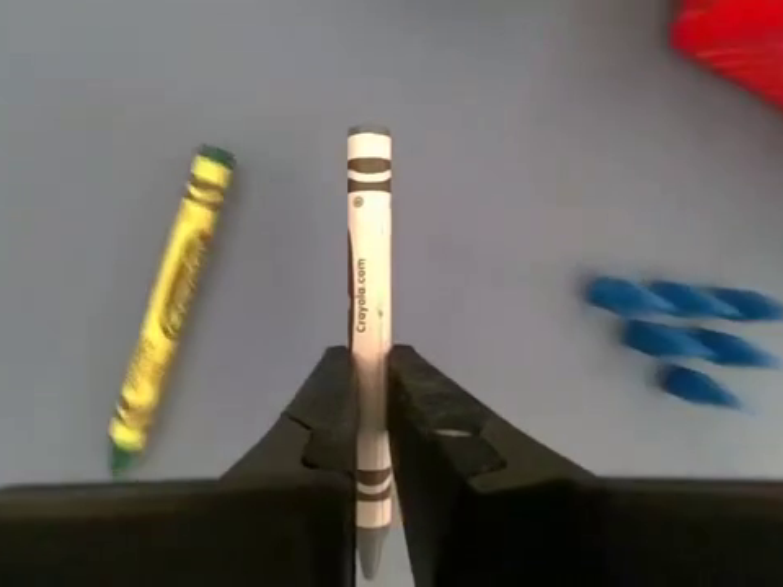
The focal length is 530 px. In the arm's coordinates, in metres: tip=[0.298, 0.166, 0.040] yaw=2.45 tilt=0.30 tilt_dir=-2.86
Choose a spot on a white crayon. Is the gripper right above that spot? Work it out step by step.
White crayon: at (367, 310)
Going straight down, the gripper lands at: (331, 342)
Gap right in the image ≈ -0.003 m
Gap up in the image ≈ 0.017 m
Image right, in the arm's axes = (cos(yaw), sin(yaw)) = (cos(2.45), sin(2.45)) = (-0.770, 0.638)
Image up, in the arm's axes = (-sin(yaw), cos(yaw)) = (-0.638, -0.770)
Move = gap right × image right + gap up × image up = -0.003 × (-0.770, 0.638) + 0.017 × (-0.638, -0.770) = (-0.009, -0.015) m
Target = tip + move = (0.298, 0.166) + (-0.009, -0.015) = (0.289, 0.151) m
Length of the move = √((-0.009)² + (-0.015)²) = 0.017 m
Lined up (within 0.02 m)? 0.017 < 0.02, so yes
